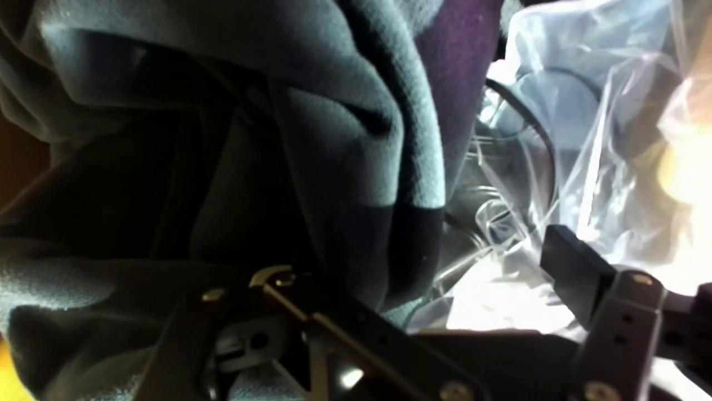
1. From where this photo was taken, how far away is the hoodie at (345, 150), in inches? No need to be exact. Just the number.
4
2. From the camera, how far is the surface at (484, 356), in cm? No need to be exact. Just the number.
9
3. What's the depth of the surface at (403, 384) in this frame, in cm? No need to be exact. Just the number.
7
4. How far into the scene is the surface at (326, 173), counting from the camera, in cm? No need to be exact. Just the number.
11
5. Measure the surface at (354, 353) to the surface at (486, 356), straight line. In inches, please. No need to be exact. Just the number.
1
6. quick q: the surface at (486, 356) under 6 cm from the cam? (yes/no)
No
